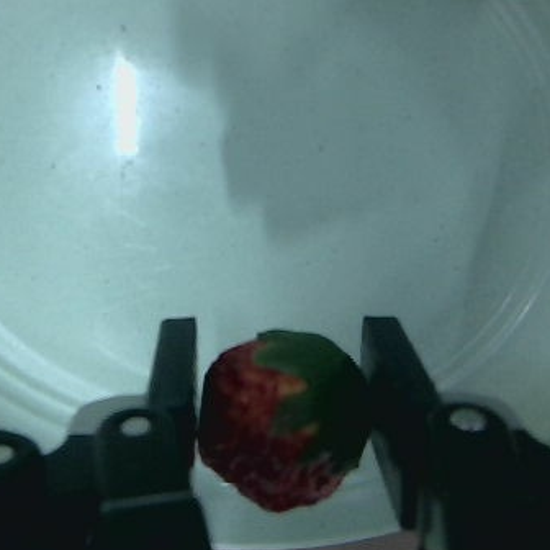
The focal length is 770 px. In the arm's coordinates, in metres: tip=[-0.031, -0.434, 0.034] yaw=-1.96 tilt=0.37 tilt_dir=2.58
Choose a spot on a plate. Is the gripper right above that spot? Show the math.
Plate: at (110, 63)
Going straight down, the gripper lands at: (282, 364)
Error right in the image ≈ -0.036 m
Error up in the image ≈ 0.054 m
Image right, in the arm's axes = (cos(yaw), sin(yaw)) = (cos(-1.96), sin(-1.96)) = (-0.379, -0.925)
Image up, in the arm's axes = (-sin(yaw), cos(yaw)) = (0.925, -0.379)
Move = error right · image right + error up · image up = -0.036 · (-0.379, -0.925) + 0.054 · (0.925, -0.379) = (0.064, 0.013) m
Goal = tip + move = (-0.031, -0.434) + (0.064, 0.013) = (0.033, -0.421) m
Length of the move = √(0.064² + 0.013²) = 0.065 m
Lined up (within 0.02 m)? 0.065 ≥ 0.02, so no
